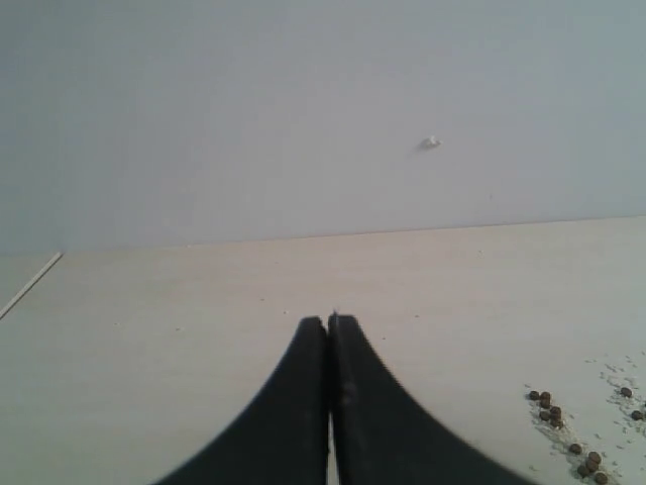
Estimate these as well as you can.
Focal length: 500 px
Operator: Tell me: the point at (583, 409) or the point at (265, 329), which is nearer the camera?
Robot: The point at (583, 409)
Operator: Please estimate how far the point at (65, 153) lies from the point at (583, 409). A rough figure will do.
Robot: Roughly 25 in
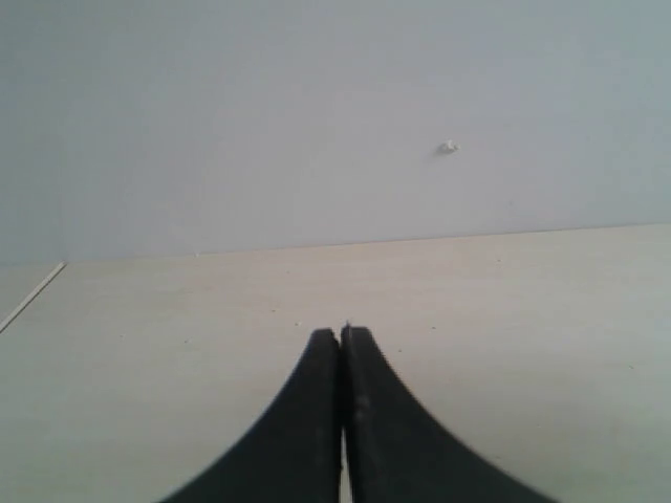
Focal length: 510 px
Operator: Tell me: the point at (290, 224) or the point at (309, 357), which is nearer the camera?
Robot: The point at (309, 357)
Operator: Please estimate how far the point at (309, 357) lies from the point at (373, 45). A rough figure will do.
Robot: Roughly 21 in
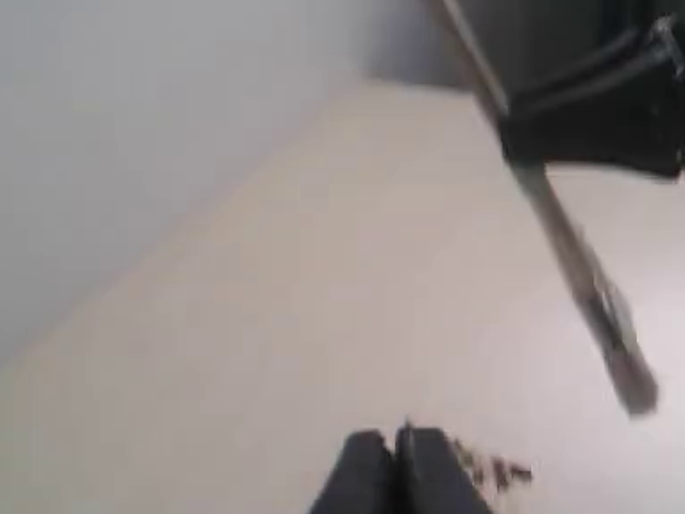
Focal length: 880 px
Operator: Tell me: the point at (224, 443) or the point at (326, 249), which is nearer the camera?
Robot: The point at (224, 443)
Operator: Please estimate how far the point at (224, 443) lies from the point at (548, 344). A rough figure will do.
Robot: Roughly 10 in
